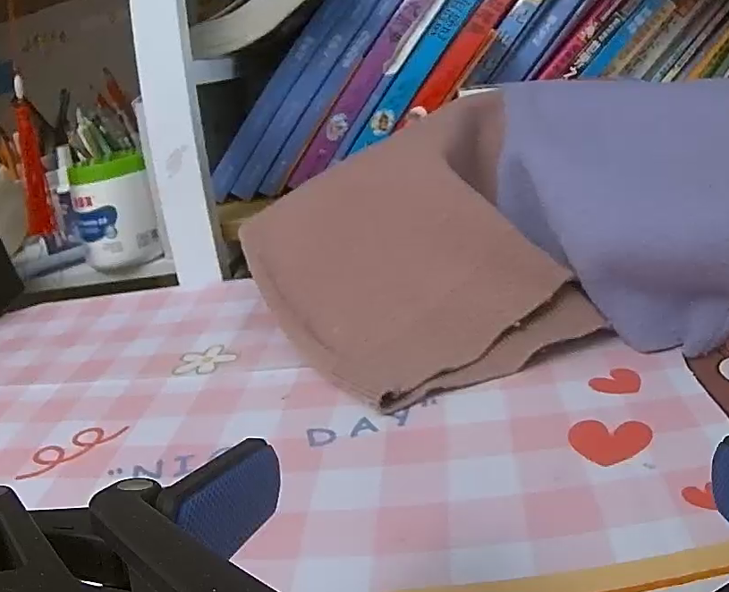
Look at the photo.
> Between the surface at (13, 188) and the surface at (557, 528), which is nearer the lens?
The surface at (557, 528)
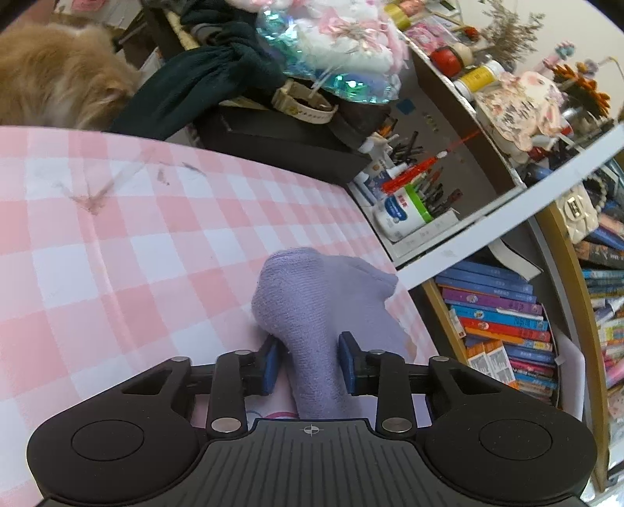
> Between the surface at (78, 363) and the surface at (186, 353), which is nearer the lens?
The surface at (78, 363)
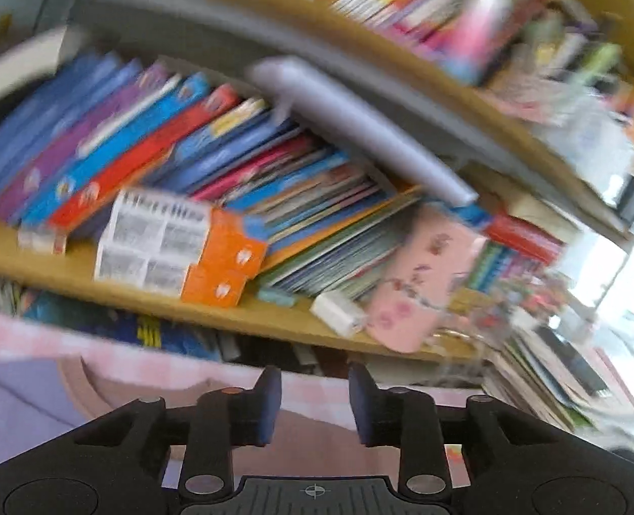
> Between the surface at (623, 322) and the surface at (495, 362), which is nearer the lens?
The surface at (495, 362)
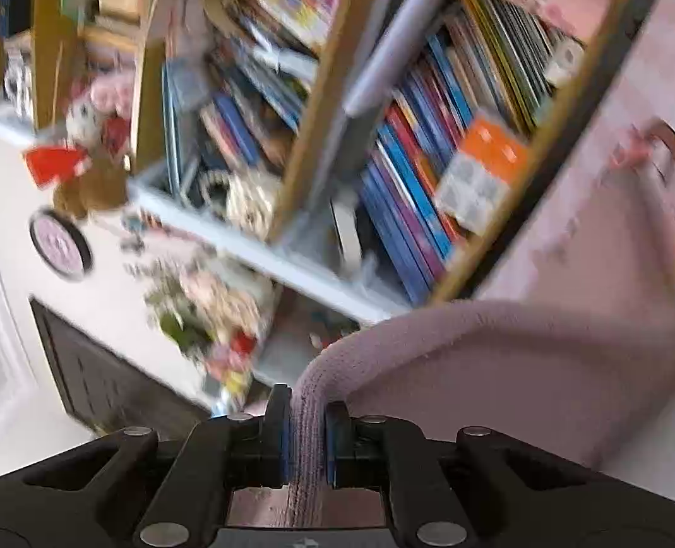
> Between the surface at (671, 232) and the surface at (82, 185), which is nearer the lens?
The surface at (671, 232)
